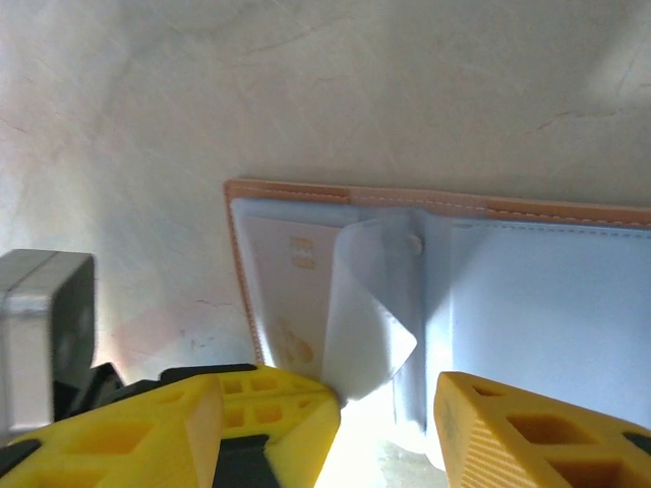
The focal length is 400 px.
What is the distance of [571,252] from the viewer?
96 mm

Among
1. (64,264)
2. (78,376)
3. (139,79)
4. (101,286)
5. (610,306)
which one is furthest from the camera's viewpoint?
(101,286)

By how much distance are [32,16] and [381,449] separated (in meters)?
0.267

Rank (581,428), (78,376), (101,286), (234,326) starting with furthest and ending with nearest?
(101,286)
(234,326)
(78,376)
(581,428)

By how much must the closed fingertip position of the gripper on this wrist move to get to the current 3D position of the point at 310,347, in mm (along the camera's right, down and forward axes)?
(-5, 5, 64)

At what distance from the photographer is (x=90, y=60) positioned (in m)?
0.187

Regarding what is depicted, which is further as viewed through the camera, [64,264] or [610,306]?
[64,264]

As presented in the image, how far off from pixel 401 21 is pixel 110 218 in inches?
7.52

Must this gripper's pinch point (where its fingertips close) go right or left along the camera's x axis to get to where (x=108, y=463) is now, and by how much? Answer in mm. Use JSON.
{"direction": "left", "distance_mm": 33}

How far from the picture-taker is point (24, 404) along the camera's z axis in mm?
113

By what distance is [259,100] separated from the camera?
14.1cm

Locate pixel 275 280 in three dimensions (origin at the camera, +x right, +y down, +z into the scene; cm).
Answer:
(-1.8, 1.3, 15.4)

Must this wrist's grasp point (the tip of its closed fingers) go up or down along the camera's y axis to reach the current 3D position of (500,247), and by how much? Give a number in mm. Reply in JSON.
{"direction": "up", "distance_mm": 35}

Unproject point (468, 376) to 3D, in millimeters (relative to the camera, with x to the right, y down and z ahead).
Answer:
(32, 28, 86)

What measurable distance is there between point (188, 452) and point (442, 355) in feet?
0.280

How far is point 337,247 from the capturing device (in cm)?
13.0

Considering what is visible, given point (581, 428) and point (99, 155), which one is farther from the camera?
point (99, 155)

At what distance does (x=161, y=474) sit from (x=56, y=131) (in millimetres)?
231

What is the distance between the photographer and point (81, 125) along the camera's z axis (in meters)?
0.209

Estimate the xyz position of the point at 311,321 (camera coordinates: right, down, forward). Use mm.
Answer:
(-3, 29, 151)

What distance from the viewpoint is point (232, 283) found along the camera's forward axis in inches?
7.33

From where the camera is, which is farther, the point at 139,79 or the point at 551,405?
the point at 139,79

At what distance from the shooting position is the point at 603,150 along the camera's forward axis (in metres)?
0.093

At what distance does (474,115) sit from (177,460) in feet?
0.339

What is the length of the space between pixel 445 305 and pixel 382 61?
0.244 feet

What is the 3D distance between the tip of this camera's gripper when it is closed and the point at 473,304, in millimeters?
52

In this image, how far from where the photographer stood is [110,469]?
0.188 ft
